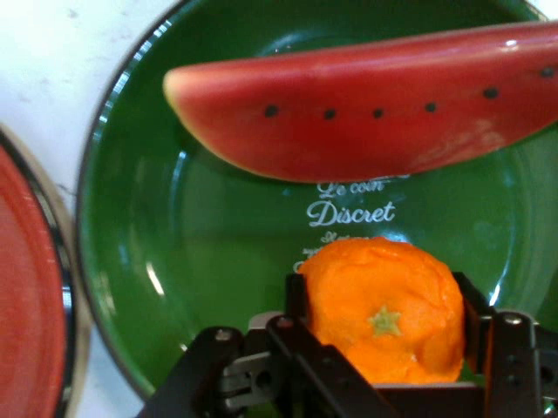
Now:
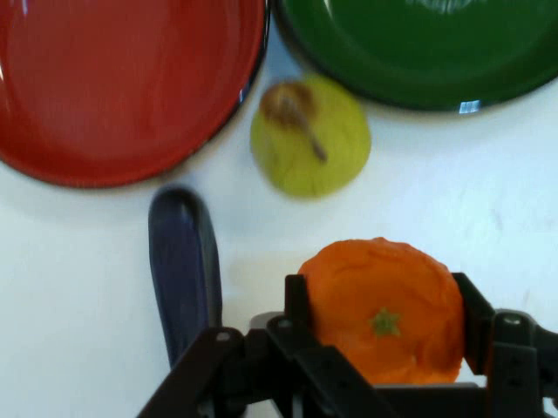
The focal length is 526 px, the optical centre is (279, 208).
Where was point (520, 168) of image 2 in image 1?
out of view
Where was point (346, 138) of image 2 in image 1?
out of view
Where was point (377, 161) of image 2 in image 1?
out of view
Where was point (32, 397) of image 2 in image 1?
out of view
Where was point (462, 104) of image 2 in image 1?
out of view
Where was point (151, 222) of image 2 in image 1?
out of view
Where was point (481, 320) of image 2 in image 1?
on the gripper
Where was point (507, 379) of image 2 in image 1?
on the gripper
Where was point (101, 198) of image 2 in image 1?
out of view
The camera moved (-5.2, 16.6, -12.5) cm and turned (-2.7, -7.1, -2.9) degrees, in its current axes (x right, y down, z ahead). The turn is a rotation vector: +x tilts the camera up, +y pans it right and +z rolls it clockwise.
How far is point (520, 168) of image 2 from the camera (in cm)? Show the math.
In image 1: out of view, so can't triangulate
Depth by eye ≈ 34.7 cm
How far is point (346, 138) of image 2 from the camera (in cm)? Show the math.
In image 1: out of view, so can't triangulate
Depth by eye ≈ 30.3 cm
